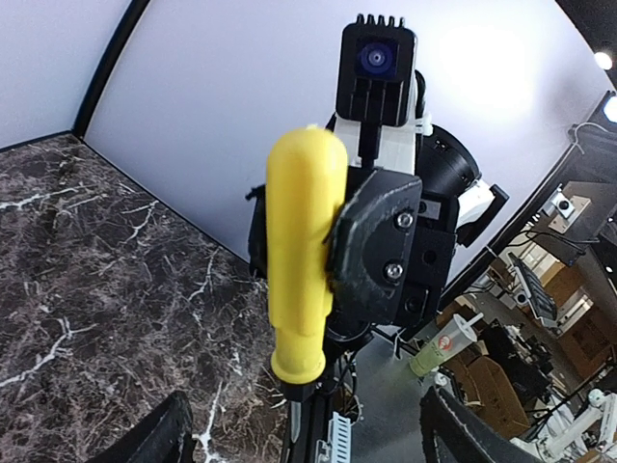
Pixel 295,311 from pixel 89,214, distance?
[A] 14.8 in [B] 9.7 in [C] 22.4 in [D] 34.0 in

C

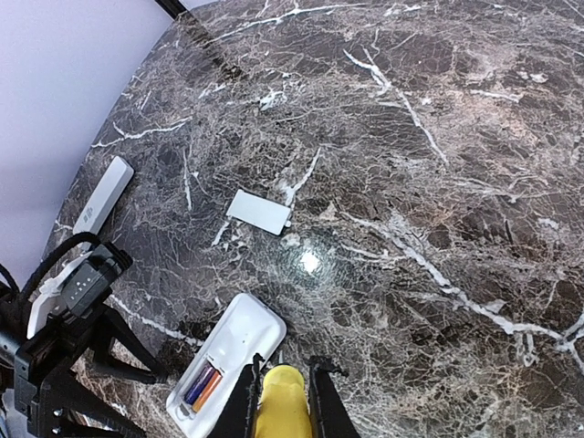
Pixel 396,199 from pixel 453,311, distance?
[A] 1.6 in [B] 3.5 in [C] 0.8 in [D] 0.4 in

B

